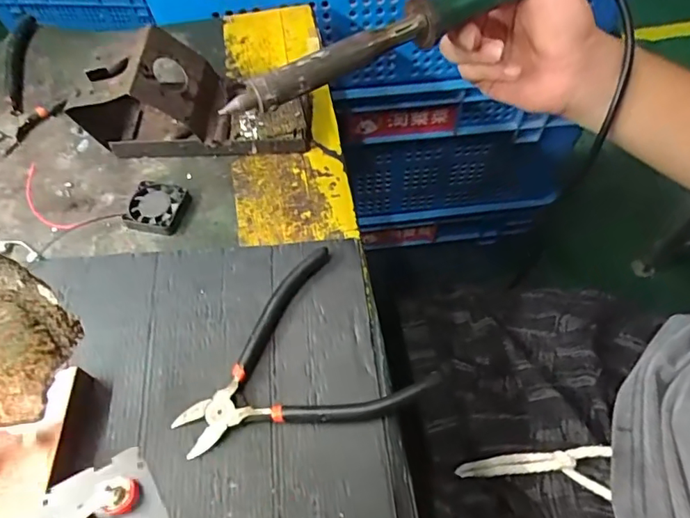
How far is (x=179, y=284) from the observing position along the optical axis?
1.212 ft

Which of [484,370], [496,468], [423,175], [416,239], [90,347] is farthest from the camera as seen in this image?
[416,239]

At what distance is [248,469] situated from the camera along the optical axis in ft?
1.011

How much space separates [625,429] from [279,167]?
1.053 ft

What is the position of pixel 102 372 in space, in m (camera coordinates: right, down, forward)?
(-0.158, 0.073, 0.342)

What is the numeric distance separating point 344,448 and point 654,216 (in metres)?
0.958

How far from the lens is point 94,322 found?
35.8cm

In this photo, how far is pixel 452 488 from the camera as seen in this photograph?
1.342 ft

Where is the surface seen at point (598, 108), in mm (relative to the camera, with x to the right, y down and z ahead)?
(184, -109, 382)

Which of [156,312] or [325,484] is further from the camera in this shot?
[156,312]

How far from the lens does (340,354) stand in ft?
1.133

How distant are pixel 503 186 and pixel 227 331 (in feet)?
2.156

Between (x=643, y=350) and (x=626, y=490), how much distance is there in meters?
0.133

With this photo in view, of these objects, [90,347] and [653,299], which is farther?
[653,299]

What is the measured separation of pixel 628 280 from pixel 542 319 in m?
0.850

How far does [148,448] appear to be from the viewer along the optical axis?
316mm

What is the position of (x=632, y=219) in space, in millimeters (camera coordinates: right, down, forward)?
(566, -77, 1034)

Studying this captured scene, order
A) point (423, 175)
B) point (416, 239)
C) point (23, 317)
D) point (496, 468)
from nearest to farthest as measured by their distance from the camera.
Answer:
point (23, 317) → point (496, 468) → point (423, 175) → point (416, 239)

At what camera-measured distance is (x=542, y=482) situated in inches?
14.53

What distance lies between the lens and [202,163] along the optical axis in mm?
435

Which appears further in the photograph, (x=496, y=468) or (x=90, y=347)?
(x=496, y=468)

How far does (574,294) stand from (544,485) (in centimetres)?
20.6

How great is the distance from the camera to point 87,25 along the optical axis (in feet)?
4.638
